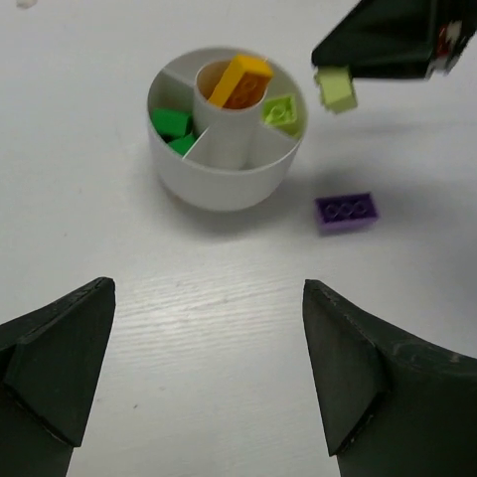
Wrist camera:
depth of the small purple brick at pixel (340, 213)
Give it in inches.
16.1 in
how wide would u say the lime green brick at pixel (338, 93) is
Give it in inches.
0.9 in
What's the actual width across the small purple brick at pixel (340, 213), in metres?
0.036 m
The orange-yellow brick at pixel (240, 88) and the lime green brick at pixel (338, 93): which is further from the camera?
The orange-yellow brick
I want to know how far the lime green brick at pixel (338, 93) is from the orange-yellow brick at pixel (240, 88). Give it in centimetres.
8.6 cm
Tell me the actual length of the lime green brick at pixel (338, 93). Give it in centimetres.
3.3 cm
